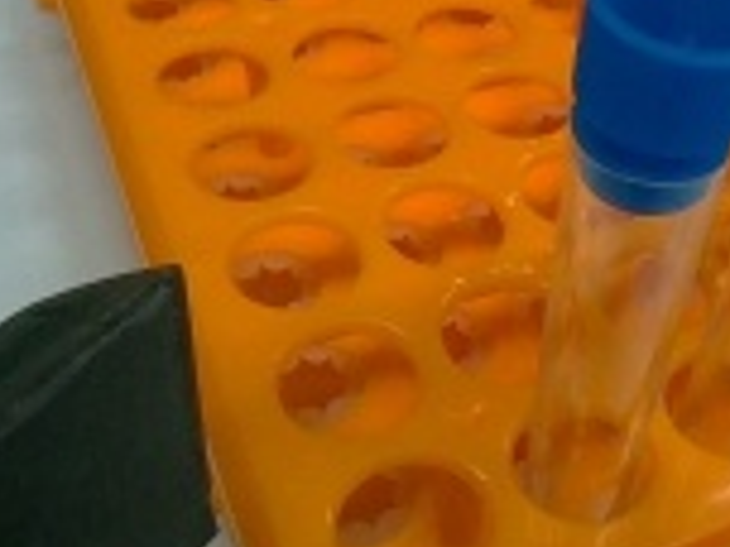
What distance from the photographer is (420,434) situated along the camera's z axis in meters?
0.133

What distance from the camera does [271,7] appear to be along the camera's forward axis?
7.73 inches

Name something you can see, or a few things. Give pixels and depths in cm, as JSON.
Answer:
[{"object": "tubes", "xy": [669, 83], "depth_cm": 7.5}]

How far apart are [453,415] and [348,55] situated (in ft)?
0.265

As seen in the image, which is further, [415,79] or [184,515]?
[415,79]

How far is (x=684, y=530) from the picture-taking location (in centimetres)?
12.2

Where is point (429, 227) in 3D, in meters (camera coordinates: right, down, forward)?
(0.011, -0.007, 0.164)

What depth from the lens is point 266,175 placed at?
16.9 centimetres

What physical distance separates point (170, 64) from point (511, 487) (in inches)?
3.84

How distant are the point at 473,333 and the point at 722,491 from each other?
0.140 feet

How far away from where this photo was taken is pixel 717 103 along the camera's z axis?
76 mm

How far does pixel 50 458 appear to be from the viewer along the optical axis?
0.071 meters

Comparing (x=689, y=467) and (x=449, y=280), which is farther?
(x=449, y=280)

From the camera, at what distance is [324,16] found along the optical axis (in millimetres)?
194

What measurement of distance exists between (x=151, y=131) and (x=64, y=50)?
0.105 metres

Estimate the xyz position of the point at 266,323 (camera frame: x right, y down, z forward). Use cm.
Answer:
(-1.2, 0.7, 14.6)

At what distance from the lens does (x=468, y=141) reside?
0.559 feet

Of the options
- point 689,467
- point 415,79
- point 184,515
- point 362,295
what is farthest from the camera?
point 415,79
